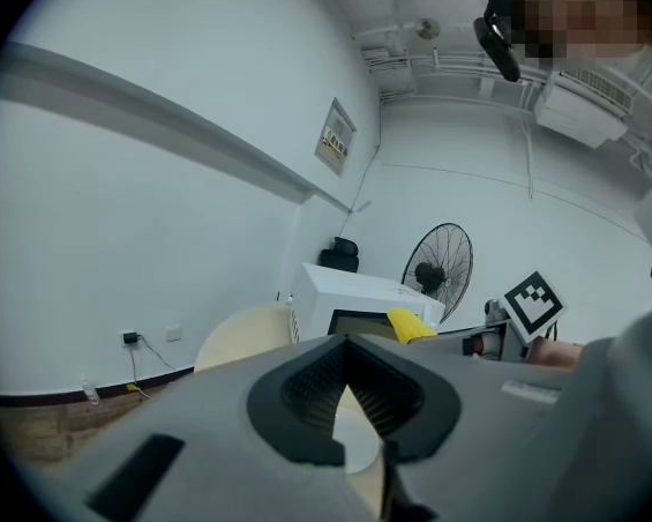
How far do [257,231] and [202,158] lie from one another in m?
0.556

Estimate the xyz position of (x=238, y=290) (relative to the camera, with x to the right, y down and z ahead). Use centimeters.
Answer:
(-60.0, 20.4, 113.7)

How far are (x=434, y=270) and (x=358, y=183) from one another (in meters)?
1.212

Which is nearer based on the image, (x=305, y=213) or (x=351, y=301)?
(x=351, y=301)

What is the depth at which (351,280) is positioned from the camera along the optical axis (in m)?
0.560

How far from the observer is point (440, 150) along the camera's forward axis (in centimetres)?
142.3

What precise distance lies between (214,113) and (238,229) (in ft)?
2.095

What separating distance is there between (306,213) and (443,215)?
1.297m

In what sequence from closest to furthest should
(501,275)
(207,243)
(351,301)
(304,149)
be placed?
(351,301) < (207,243) < (304,149) < (501,275)

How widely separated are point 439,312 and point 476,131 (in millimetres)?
2111

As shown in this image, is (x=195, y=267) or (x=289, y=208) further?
(x=289, y=208)

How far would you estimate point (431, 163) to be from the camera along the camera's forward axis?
4.871 feet

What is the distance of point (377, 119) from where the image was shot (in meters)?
1.689

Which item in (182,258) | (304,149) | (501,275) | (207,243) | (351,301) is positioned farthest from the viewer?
(501,275)

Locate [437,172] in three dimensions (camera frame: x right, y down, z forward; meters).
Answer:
(1.138, -0.906, 1.451)

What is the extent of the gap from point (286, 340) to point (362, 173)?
1820mm

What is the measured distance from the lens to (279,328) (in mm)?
633

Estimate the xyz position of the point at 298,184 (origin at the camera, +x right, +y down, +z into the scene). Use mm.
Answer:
(-222, -594, 1281)

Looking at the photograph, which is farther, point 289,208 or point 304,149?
point 289,208

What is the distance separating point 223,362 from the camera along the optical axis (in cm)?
39.0

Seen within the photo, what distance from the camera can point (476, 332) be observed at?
0.499 ft

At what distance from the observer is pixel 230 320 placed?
587 millimetres

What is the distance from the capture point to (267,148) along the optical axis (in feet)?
2.725
